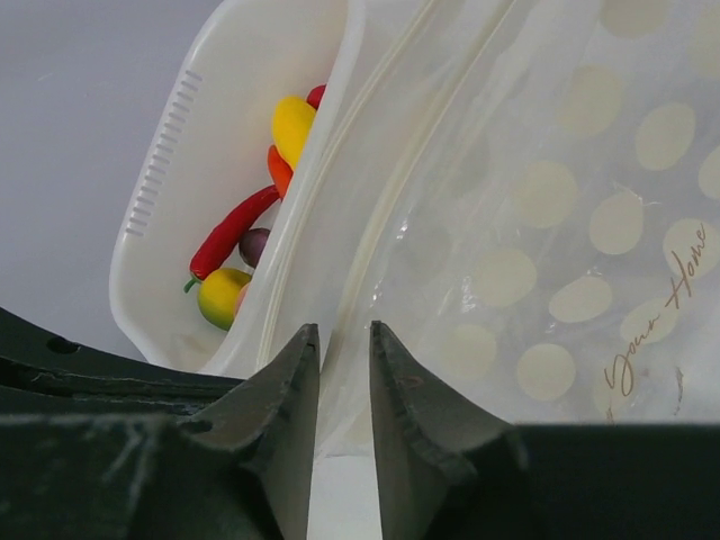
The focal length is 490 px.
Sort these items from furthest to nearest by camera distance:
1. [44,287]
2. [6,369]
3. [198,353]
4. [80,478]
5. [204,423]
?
[44,287] > [198,353] > [6,369] > [204,423] > [80,478]

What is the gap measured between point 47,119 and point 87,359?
0.54 m

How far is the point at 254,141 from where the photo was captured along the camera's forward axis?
548 mm

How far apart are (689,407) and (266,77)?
1.559ft

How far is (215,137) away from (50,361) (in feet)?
1.37

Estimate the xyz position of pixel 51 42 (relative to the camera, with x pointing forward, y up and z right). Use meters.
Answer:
(0.556, 0.269, -0.365)

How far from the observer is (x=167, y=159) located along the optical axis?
503 mm

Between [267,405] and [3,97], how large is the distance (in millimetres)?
639

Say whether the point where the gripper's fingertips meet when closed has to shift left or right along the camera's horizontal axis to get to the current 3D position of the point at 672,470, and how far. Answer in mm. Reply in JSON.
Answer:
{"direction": "right", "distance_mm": 27}

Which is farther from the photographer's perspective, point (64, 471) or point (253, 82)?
point (253, 82)

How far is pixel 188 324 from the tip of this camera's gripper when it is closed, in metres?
0.38

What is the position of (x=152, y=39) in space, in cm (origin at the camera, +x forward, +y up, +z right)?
(60.4, 29.3, -26.5)

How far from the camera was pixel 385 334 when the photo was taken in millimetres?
130

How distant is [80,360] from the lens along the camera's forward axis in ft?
0.51

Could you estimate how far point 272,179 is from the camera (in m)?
0.53

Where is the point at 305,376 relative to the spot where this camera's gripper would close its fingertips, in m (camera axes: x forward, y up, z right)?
(-0.042, -0.006, -0.005)

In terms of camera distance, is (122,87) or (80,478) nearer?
(80,478)

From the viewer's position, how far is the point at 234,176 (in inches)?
21.57

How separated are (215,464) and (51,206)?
2.119 ft

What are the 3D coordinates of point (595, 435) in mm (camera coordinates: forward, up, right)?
(33, -11, 16)

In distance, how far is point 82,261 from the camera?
1.940ft

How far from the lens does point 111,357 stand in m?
0.16

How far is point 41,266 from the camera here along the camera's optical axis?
22.49 inches

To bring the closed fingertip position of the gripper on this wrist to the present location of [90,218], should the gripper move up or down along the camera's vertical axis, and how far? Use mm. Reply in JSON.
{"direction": "up", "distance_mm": 82}

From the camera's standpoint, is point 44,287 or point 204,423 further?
point 44,287

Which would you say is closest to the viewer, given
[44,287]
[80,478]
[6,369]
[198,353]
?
[80,478]
